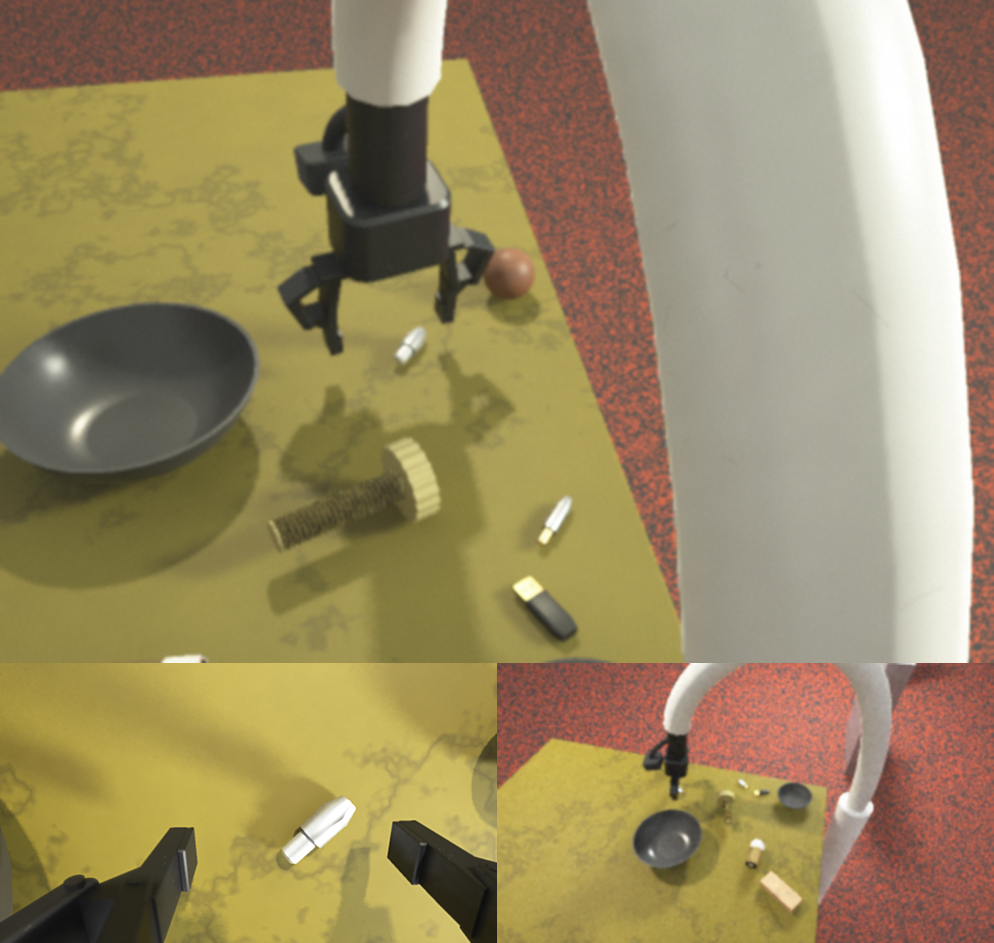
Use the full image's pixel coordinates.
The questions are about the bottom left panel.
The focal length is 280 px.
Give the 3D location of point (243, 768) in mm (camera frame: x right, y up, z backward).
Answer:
(-2, 15, -127)

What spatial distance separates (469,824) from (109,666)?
0.175 meters

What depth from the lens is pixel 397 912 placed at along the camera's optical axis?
14.0 centimetres

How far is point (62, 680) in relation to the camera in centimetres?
12.0

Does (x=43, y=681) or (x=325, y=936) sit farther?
(x=325, y=936)

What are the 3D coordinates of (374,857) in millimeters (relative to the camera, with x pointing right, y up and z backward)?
(60, -26, -135)

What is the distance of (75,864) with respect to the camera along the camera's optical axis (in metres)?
0.133

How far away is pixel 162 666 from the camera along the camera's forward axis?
11.9 centimetres

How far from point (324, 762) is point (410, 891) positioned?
0.250 ft

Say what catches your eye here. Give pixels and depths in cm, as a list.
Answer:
- plug (319, 828): 11.9 cm

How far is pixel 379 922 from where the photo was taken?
0.140 metres

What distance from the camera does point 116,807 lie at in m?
0.129

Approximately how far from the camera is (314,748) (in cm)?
12.6

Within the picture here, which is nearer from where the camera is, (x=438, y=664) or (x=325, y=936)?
(x=438, y=664)

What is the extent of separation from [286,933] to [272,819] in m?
0.058

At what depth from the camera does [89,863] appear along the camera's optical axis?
0.133 metres

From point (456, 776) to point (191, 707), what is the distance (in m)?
0.122
